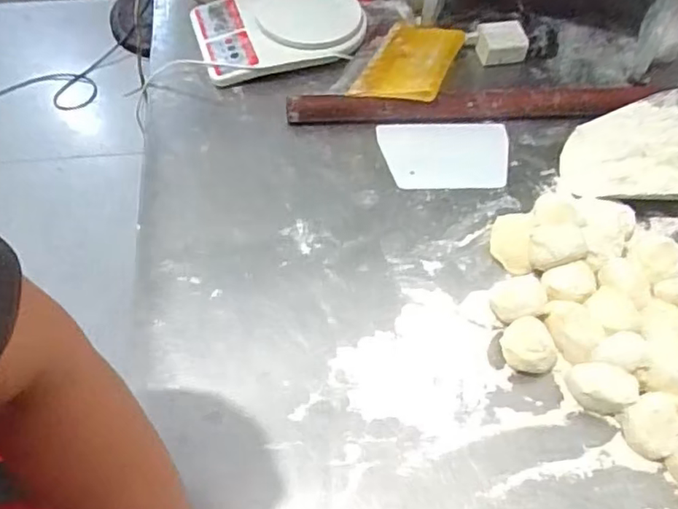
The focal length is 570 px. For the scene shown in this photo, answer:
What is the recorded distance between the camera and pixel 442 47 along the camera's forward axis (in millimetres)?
745

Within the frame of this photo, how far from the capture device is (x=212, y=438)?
0.49 metres

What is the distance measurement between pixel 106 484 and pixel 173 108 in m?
0.54

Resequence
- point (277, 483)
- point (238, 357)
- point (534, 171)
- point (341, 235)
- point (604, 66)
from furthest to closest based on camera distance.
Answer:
point (604, 66) > point (534, 171) > point (341, 235) > point (238, 357) > point (277, 483)

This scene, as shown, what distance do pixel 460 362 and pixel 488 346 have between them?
0.111 ft

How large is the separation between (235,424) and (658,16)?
0.66 metres

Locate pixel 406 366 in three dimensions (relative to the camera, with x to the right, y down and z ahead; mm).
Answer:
(63, 105, 531)

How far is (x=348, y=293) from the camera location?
0.57 meters

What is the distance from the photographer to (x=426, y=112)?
708mm

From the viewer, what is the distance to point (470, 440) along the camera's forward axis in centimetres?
49.4

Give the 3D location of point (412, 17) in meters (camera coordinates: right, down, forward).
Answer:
(0.100, -0.325, 0.834)

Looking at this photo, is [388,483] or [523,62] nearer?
[388,483]

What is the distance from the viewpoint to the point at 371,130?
70.8 centimetres

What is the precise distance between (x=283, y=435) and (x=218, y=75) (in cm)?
46.6

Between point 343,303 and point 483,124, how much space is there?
0.986 feet

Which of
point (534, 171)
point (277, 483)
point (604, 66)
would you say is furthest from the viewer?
point (604, 66)

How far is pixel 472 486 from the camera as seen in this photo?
47.0cm

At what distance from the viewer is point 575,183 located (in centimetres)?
65.1

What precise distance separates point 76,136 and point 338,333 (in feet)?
5.41

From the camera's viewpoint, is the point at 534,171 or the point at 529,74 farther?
the point at 529,74

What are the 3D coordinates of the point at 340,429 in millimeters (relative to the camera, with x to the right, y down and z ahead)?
(1, 155, 496)

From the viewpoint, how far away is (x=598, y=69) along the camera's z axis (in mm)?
779

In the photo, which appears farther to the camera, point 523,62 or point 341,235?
point 523,62
